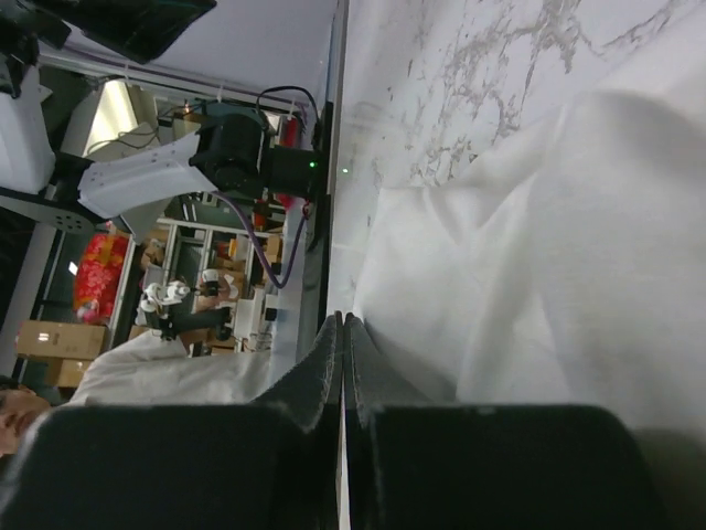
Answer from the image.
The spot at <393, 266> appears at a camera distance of 16.7 centimetres.
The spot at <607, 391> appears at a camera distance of 8.4 centimetres.
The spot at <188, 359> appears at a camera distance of 133.4 centimetres.
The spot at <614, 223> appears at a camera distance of 8.5 centimetres.
